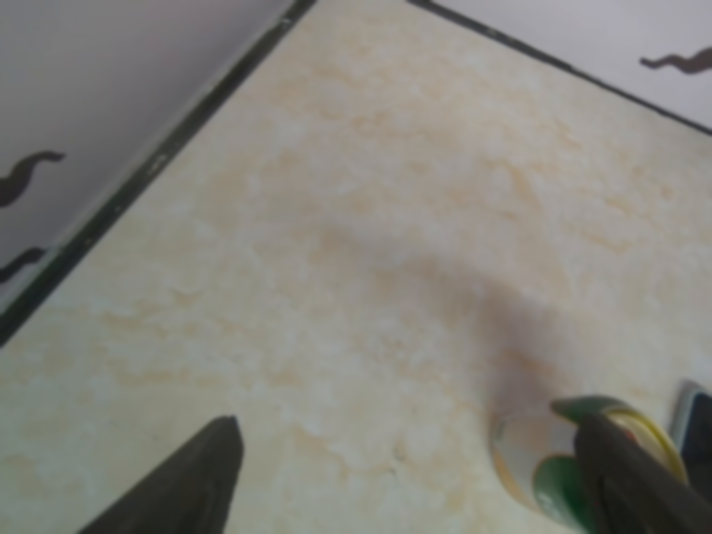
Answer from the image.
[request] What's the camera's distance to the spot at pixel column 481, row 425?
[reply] The camera's distance to the spot at pixel column 481, row 425 comes out to 0.276 m.
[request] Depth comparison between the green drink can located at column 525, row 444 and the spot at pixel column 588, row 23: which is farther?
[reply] Of the two, the green drink can located at column 525, row 444 and the spot at pixel column 588, row 23, the farther is the spot at pixel column 588, row 23.
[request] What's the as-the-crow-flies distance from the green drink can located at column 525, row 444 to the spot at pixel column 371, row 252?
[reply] A straight line from the green drink can located at column 525, row 444 to the spot at pixel column 371, row 252 would be 0.183 m long.
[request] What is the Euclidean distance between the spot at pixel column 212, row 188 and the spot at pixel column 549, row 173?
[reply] The segment joining the spot at pixel column 212, row 188 and the spot at pixel column 549, row 173 has a length of 0.343 m.
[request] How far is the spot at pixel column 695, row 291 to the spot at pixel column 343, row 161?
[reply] The spot at pixel column 695, row 291 and the spot at pixel column 343, row 161 sit about 0.374 m from each other.
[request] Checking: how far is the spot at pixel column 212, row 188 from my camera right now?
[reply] The range from the camera to the spot at pixel column 212, row 188 is 0.345 m.
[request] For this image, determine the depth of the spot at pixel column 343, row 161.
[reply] In camera coordinates, the spot at pixel column 343, row 161 has a depth of 0.358 m.
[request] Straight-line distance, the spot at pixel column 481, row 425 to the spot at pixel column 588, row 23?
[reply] The segment joining the spot at pixel column 481, row 425 and the spot at pixel column 588, row 23 has a length of 0.466 m.
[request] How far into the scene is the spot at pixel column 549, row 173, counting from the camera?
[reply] Along the camera's viewing axis, the spot at pixel column 549, row 173 is 0.358 m out.
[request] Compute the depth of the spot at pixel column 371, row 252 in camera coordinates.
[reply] Relative to the camera, the spot at pixel column 371, row 252 sits at a depth of 0.326 m.
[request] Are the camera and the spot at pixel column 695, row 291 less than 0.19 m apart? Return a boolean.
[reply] false
